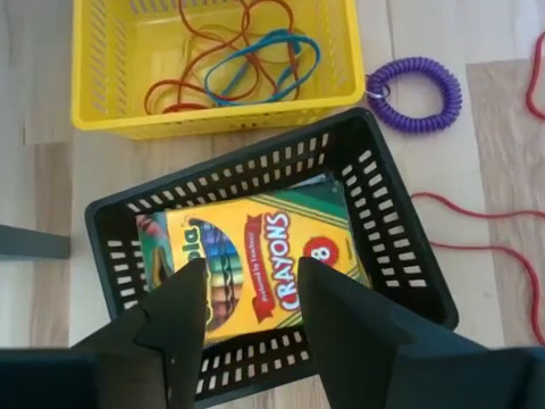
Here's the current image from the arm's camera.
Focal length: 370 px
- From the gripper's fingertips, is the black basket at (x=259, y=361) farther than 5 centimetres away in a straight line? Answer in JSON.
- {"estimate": true}
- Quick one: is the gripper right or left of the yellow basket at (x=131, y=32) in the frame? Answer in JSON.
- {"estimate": "right"}
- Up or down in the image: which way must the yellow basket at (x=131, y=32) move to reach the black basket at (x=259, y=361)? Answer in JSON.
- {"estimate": "down"}
